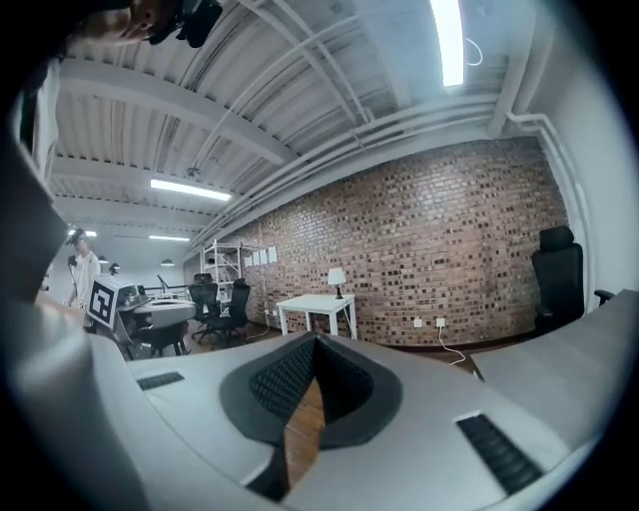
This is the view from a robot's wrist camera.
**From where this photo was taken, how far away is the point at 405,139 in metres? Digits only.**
1.45

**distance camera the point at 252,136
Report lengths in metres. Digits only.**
1.38

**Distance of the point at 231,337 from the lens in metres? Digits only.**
2.03

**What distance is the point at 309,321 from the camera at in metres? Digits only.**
2.11

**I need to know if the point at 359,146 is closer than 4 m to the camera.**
Yes

